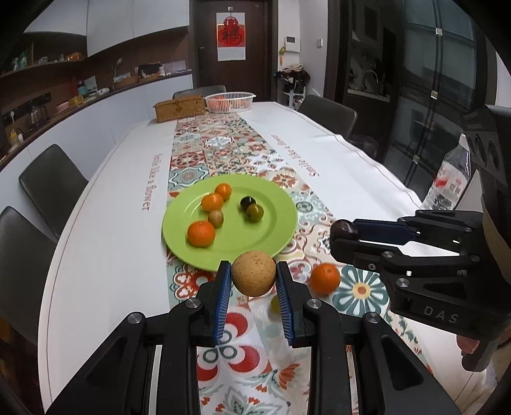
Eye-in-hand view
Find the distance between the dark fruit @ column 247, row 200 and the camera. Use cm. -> 32.4 centimeters.
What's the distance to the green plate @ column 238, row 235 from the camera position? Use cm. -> 29.9 centimeters.
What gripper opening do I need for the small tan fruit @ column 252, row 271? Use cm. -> 2.5 centimeters.
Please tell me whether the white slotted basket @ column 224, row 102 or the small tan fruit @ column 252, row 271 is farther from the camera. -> The white slotted basket.
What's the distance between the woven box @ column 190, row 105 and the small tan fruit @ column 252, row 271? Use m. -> 0.974 meters.
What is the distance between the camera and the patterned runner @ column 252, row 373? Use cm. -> 16.1 centimeters.
